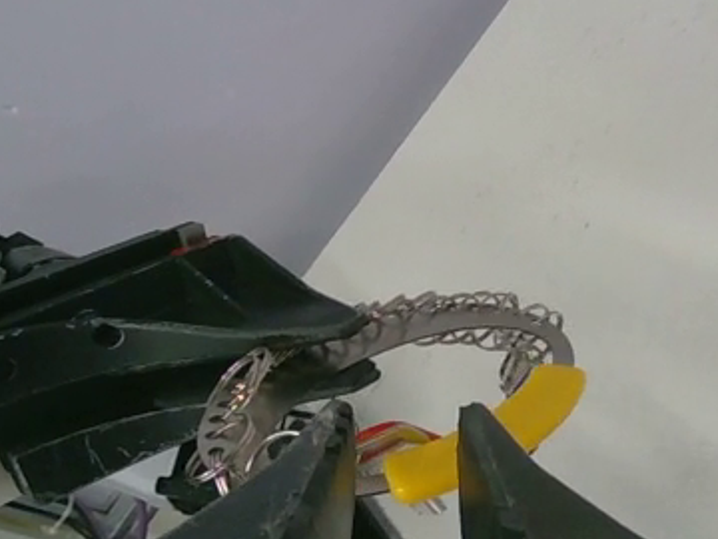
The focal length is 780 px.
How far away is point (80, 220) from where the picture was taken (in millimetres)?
787

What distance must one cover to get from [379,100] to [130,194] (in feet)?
0.940

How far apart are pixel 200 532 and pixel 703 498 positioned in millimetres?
415

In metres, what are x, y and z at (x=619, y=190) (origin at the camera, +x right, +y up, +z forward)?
(0.200, 0.060, 0.587)

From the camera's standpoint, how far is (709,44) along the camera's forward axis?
0.593 metres

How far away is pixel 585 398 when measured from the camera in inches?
20.26

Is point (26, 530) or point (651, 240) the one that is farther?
point (26, 530)

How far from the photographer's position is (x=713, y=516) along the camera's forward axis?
1.365 feet

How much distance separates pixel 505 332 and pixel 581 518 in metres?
0.177

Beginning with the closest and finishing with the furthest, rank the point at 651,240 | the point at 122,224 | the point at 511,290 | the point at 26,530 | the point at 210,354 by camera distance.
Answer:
the point at 210,354 → the point at 651,240 → the point at 511,290 → the point at 122,224 → the point at 26,530

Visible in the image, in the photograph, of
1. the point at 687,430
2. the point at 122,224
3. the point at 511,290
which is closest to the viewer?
the point at 687,430

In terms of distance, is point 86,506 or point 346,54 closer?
point 346,54

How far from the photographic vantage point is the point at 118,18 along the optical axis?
0.733 metres

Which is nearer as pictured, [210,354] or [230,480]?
[230,480]

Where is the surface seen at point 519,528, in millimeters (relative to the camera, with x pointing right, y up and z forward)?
(18, -29, 83)

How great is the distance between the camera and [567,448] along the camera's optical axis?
1.658 ft

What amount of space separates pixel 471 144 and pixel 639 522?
410 mm

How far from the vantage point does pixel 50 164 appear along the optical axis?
756 mm

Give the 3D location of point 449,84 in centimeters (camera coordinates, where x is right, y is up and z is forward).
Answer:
(9.6, 19.2, 82.5)

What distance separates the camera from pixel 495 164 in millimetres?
707

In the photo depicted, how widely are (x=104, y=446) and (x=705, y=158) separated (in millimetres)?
457

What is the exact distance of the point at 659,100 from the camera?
602 mm

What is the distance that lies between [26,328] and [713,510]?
0.367 metres
